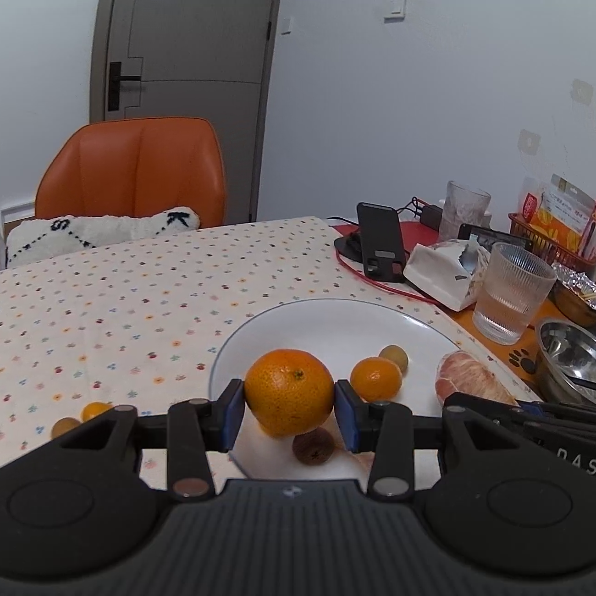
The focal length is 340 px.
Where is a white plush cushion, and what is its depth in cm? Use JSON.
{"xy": [33, 240], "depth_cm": 56.9}
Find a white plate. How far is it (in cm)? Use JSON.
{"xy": [341, 332], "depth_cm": 29.8}
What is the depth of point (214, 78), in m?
1.357
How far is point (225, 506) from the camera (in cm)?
5.4
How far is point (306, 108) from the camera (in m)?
1.306
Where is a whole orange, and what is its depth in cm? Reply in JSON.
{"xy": [288, 385], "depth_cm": 13.8}
